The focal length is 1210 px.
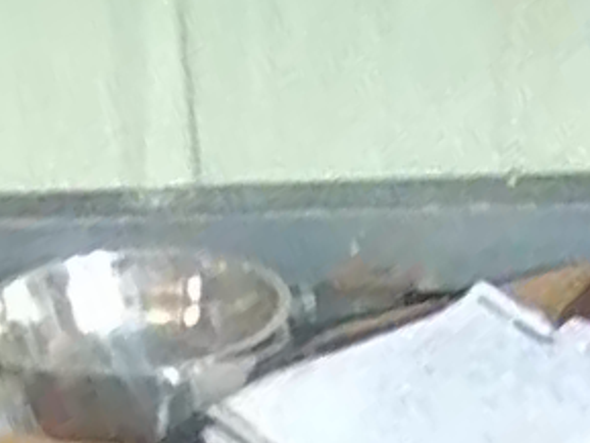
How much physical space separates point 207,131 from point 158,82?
0.215ft

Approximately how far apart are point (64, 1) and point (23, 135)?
0.14 metres

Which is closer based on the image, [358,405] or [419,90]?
[358,405]

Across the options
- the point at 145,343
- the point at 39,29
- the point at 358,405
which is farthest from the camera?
the point at 39,29

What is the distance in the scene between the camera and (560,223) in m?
1.17

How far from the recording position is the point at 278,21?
111.1cm

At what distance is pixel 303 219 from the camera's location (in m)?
1.15

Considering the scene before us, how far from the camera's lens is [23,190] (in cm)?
120.4

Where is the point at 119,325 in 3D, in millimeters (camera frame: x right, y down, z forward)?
(-152, 90, 1040)

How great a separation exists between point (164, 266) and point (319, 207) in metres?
0.18

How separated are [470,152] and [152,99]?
305mm

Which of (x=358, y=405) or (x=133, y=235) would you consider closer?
(x=358, y=405)

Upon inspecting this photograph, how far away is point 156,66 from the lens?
1139mm

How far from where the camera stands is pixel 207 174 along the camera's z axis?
116.4 cm

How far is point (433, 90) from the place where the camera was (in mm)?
1110

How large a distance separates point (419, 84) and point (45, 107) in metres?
0.36

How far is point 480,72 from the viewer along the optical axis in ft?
3.56

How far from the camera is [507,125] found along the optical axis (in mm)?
1093

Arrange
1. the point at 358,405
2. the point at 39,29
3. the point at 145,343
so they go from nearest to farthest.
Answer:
1. the point at 358,405
2. the point at 145,343
3. the point at 39,29

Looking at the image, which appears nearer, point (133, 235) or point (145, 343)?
point (145, 343)

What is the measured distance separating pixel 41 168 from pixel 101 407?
0.36m

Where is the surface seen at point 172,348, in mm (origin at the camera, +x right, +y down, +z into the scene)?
(-106, 109, 1038)

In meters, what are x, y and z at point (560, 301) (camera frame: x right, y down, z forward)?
(0.229, 0.069, 1.047)
